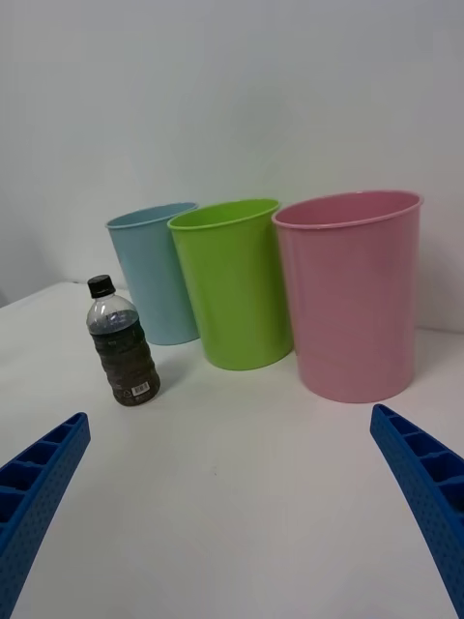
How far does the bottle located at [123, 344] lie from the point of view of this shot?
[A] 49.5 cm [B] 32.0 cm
[A]
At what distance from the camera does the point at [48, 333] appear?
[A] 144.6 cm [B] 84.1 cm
[B]
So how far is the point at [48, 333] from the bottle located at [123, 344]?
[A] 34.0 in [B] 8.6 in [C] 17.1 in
[C]
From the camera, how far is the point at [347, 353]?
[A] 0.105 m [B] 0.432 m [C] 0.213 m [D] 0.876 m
[B]
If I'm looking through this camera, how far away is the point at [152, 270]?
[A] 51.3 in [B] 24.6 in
[B]
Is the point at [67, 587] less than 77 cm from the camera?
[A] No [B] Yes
[B]
